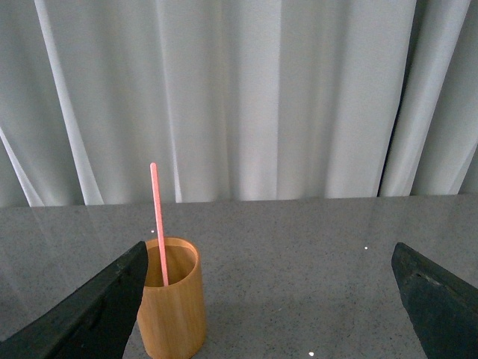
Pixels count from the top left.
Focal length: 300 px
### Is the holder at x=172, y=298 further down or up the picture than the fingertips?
down

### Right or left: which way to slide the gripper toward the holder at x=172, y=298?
left

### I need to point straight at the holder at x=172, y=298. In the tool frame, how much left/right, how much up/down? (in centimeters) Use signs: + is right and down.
(-8, 18)

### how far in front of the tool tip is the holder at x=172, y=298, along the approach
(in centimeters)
13

